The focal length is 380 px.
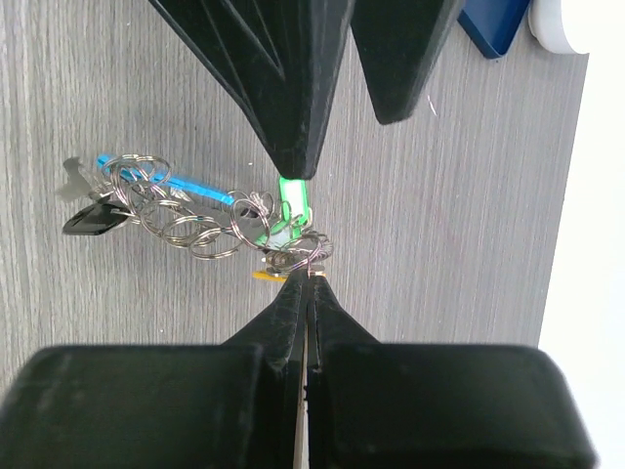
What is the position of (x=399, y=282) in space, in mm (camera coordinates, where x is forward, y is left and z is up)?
(416, -93, -53)

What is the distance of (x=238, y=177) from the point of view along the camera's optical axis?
29.8cm

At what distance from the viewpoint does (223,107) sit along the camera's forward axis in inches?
11.10

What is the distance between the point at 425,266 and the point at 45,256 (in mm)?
356

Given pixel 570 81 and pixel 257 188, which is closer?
pixel 257 188

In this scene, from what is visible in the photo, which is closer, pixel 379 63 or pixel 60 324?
pixel 379 63

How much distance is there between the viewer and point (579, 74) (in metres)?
0.544

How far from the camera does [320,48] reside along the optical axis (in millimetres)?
89

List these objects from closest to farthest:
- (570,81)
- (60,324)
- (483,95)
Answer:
(60,324) → (483,95) → (570,81)

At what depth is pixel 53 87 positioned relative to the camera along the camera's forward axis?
0.226 metres

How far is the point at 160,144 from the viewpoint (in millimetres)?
263

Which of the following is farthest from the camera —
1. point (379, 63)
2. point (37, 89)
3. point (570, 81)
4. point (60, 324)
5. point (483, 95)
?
point (570, 81)

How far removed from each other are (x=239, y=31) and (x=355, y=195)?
0.271 m

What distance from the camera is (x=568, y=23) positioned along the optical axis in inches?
16.52

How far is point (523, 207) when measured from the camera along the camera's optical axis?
52.4 cm

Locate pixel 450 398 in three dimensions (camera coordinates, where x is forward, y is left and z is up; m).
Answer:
(0.031, -0.011, -0.014)

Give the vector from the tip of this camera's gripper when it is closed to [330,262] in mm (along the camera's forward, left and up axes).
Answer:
(212, -18, -9)

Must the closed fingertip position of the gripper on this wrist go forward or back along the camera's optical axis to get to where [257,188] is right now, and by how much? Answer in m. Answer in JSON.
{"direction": "forward", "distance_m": 0.159}

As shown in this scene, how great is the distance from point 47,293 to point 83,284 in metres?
0.020

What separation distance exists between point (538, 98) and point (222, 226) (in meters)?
0.455

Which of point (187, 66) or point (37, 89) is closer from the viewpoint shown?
point (37, 89)

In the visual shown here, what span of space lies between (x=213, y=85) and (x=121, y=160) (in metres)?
0.084

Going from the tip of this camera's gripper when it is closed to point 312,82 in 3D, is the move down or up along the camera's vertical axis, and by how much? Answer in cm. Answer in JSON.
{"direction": "up", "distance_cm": 5.6}

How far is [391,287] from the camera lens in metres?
0.411

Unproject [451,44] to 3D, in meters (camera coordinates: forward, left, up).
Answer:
(0.396, -0.144, 0.198)

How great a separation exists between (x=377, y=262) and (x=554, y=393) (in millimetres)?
364

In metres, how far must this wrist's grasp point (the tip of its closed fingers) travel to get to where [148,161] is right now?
0.170
